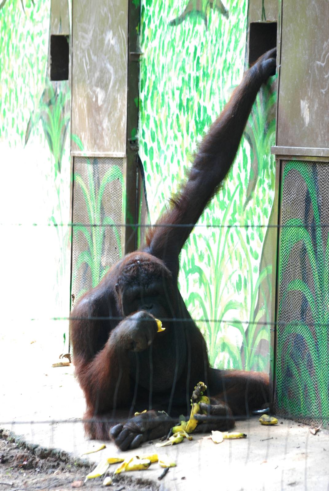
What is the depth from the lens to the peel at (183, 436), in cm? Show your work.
Opposite edges: (173, 434), (192, 438)
Actual size parallel to the image plane: about 7.5 cm
Apparent size = sqrt((192 - 173)^2 + (438 - 434)^2) = 19 px
Focal length: about 3070 px
Distance from the camera = focal length * actual size / apparent size = 3070 * 7.5 / 19 = 1211.8 cm
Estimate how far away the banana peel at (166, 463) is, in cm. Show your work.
Opposite edges: (158, 463), (176, 464)
Actual size parallel to the image plane: about 6.5 cm
Apparent size = sqrt((176 - 158)^2 + (464 - 463)^2) = 18 px
Distance from the camera = focal length * actual size / apparent size = 3070 * 6.5 / 18 = 1108.6 cm
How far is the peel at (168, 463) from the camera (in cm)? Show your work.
Opposite edges: (157, 463), (176, 463)
Actual size parallel to the image plane: about 6.5 cm
Apparent size = 176 - 157 = 19 px
Distance from the camera = focal length * actual size / apparent size = 3070 * 6.5 / 19 = 1050.3 cm
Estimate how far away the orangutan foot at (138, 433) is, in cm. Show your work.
Opposite edges: (112, 440), (170, 417)
Actual size parallel to the image plane: about 22.8 cm
Apparent size = sqrt((170 - 112)^2 + (440 - 417)^2) = 62 px
Distance from the camera = focal length * actual size / apparent size = 3070 * 22.8 / 62 = 1129.0 cm
